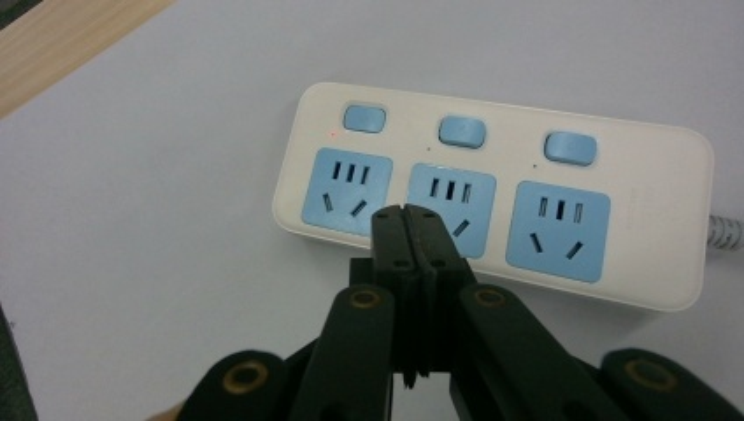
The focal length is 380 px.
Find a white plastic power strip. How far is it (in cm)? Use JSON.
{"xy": [567, 195], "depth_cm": 14.5}
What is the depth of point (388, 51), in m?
0.203
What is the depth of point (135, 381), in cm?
19.3
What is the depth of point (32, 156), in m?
0.232
